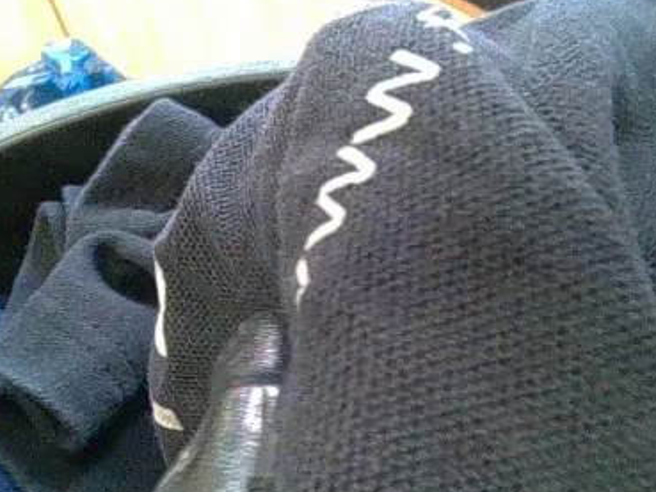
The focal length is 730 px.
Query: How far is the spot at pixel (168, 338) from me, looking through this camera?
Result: Along the camera's viewing axis, the spot at pixel (168, 338) is 11.8 centimeters out.
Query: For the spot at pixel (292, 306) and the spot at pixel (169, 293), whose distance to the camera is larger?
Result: Out of the spot at pixel (292, 306) and the spot at pixel (169, 293), the one further from the camera is the spot at pixel (169, 293).
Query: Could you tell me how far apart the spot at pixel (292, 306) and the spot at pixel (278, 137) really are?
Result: In the real scene, the spot at pixel (292, 306) and the spot at pixel (278, 137) are separated by 3.1 centimeters, point to point.
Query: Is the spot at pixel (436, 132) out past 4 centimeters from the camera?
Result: Yes.
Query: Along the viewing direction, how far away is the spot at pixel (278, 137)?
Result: The distance between the camera and the spot at pixel (278, 137) comes out to 9.3 centimeters.
